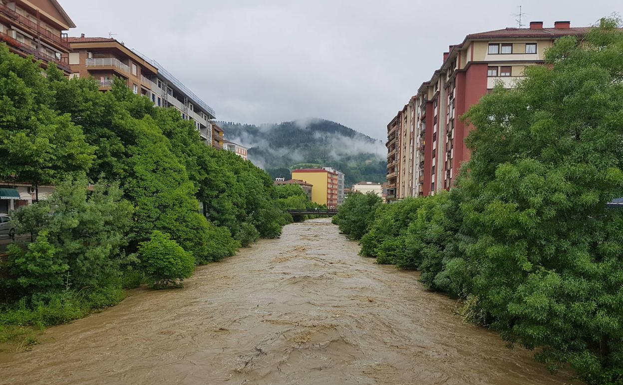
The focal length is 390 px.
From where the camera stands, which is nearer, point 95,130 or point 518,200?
point 518,200

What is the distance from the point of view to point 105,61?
148 feet

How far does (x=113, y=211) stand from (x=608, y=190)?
60.3 ft

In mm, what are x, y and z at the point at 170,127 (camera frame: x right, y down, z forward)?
(-10575, -4865, 29609)

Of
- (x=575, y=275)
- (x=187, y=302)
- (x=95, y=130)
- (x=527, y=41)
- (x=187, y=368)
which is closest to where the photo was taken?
(x=575, y=275)

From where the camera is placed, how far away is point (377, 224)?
37.6 meters

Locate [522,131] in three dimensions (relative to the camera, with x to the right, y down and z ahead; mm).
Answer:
(5982, -1730, 11133)

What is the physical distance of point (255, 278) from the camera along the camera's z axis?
24422 millimetres

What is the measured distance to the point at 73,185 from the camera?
16656 mm

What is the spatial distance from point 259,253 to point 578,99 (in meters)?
31.6

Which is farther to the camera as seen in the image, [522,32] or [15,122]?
[522,32]

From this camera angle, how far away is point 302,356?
1209 cm

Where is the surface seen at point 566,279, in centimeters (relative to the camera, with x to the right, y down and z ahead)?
(584, 199, 899)

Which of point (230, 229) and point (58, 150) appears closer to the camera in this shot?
point (58, 150)

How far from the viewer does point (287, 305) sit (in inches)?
706

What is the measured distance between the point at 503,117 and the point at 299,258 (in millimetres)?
23708

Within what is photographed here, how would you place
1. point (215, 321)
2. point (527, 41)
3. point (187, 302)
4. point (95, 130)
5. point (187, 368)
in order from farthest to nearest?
point (527, 41)
point (95, 130)
point (187, 302)
point (215, 321)
point (187, 368)

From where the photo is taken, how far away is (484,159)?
12297 mm

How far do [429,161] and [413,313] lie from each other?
36.8m

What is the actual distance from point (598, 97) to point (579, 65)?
1807 millimetres

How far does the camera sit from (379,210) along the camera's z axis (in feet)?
157

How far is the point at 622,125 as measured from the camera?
9016 mm

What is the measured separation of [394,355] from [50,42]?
134 feet
